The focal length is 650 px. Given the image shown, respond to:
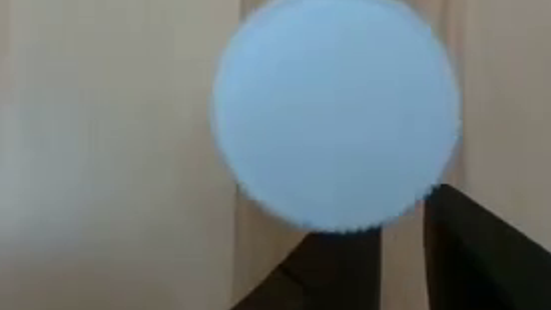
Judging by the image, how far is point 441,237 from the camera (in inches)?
3.47

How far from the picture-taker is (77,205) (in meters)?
0.12

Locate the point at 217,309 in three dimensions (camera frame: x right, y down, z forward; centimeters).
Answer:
(-1.0, 2.8, 12.5)

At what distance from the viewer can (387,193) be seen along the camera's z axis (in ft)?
0.23

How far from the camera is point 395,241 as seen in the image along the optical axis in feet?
0.42

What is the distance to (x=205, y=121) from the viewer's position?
0.417 ft

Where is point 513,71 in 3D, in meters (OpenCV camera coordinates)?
(0.051, -0.018, 0.133)

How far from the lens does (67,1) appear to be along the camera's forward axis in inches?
4.99

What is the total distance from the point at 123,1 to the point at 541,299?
0.10 m

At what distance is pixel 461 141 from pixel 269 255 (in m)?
0.04

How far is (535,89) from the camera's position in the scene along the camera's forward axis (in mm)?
133

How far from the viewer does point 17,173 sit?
12.4 cm

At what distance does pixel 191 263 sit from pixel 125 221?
0.01 m

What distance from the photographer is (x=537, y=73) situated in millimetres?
133

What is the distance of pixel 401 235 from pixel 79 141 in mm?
64

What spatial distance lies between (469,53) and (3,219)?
0.10m

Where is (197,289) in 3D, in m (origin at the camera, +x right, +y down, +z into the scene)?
(-0.014, 0.025, 0.125)
